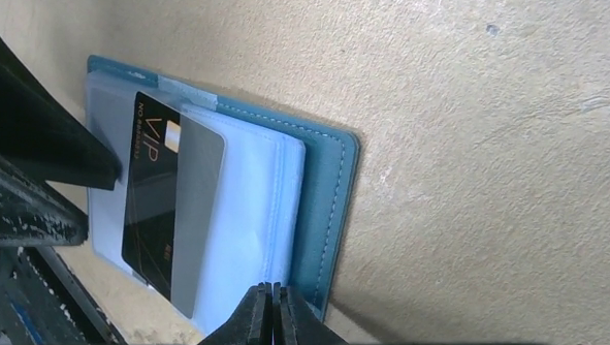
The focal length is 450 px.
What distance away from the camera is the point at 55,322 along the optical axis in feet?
1.023

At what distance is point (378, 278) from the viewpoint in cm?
14.1

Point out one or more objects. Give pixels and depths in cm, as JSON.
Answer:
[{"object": "black credit card", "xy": [155, 200], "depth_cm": 18.9}]

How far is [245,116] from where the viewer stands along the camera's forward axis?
0.161 meters

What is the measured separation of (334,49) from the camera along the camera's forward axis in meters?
0.139

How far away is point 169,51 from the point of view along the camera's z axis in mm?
187

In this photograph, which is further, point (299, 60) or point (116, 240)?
point (116, 240)

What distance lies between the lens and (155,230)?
0.633ft

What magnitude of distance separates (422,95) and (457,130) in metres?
0.013

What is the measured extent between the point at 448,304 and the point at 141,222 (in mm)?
135

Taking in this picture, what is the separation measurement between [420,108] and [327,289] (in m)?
0.067

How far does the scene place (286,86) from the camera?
15.2cm

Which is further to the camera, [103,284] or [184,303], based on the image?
[103,284]

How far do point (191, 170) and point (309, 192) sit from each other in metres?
0.051

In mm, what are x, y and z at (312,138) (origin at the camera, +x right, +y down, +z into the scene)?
(2, -11, 145)

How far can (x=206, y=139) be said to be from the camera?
0.163 metres

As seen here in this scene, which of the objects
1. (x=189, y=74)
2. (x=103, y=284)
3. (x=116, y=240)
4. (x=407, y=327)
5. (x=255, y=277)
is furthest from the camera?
(x=103, y=284)

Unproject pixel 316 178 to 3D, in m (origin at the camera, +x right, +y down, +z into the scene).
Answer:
(0.003, 0.002, 0.146)
